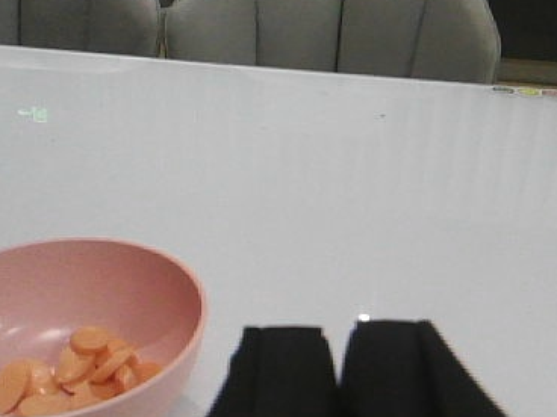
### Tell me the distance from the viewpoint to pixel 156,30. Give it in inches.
roughly 41.9 in

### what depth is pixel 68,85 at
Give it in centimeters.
roughly 79.6 cm

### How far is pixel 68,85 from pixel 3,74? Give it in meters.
roughly 0.078 m

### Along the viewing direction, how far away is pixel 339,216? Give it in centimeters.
roughly 56.2 cm

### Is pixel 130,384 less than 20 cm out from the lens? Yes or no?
no

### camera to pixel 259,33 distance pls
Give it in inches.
roughly 44.3 in

